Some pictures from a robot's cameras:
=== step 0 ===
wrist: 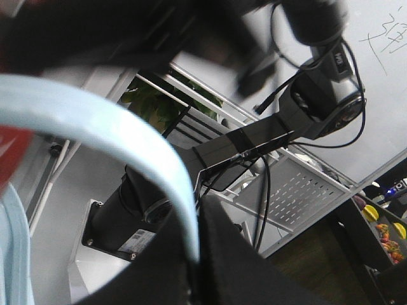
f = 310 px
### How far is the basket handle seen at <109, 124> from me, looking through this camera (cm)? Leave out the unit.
7.9

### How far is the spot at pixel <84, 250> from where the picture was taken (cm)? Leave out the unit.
44.9

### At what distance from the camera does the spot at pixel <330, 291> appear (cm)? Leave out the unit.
127.7

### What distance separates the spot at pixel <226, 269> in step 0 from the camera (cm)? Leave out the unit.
7.2

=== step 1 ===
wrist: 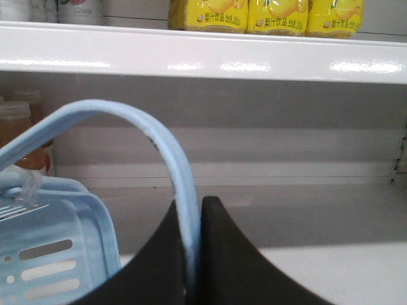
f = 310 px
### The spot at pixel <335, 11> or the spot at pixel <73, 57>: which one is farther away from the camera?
spot at pixel <335, 11>

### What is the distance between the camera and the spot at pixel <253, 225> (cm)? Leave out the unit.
52.6

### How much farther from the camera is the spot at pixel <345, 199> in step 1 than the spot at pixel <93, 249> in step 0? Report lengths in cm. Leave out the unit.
17.9

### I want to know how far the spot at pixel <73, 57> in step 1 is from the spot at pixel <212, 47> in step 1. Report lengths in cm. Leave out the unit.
10.1

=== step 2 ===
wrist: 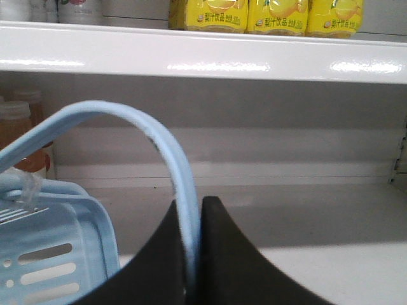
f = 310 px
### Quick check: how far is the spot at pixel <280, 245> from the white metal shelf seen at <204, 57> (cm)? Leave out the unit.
35.7

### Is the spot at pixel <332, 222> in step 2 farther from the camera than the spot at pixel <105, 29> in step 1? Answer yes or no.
yes

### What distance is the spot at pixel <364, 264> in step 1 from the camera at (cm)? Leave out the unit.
45.7

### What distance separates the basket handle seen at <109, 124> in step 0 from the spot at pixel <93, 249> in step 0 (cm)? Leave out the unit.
43.8

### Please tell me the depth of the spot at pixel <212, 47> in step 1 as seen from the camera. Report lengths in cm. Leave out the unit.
23.1

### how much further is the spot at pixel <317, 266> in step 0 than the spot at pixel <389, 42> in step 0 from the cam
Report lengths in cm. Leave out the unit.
42.2

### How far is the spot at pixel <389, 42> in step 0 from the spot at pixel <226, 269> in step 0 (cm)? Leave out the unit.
107.6

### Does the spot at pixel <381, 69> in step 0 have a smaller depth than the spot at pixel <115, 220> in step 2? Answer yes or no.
no

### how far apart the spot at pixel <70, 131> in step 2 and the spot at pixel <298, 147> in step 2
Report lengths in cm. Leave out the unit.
45.8

